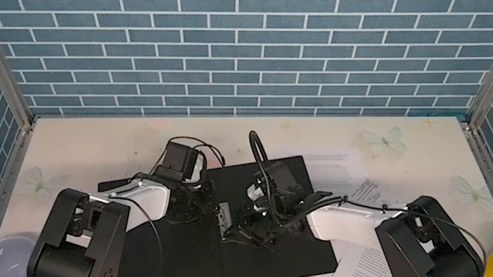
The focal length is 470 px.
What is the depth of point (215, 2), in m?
1.02
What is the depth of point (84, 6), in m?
1.03
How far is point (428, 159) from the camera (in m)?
1.18
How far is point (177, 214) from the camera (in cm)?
91.9
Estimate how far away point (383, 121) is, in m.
1.24
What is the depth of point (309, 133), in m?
1.23
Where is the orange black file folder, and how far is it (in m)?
(162, 254), 0.575 m
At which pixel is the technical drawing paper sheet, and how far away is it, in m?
(368, 191), 1.091 m
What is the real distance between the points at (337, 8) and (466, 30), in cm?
31.0
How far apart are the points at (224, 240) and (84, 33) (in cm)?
56.5
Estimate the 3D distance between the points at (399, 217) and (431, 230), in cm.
5.2
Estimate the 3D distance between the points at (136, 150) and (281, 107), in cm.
39.8
